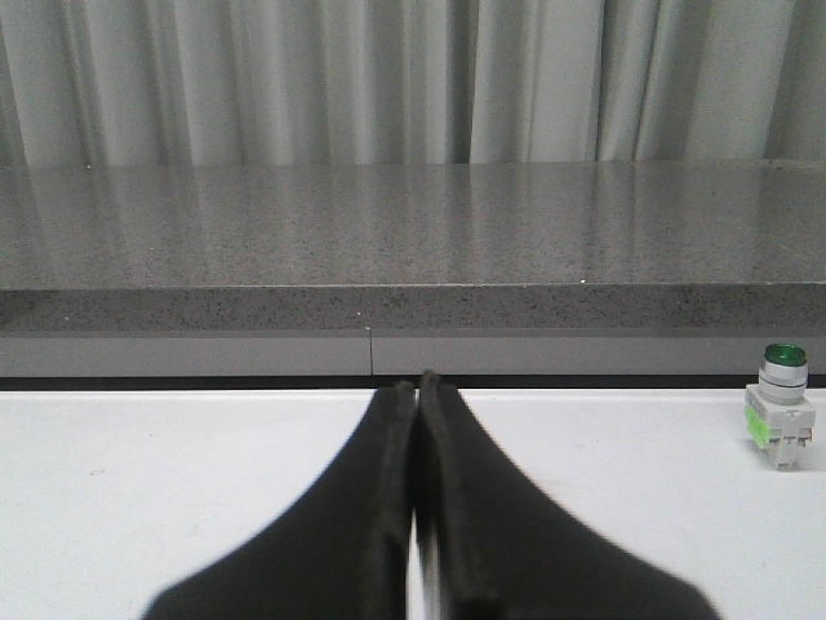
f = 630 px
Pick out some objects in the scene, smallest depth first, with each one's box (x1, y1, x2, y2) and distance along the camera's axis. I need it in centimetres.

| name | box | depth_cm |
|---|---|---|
| white bottle with green cap | [745, 344, 816, 469] | 41.9 |
| gray curtain | [0, 0, 826, 167] | 111.9 |

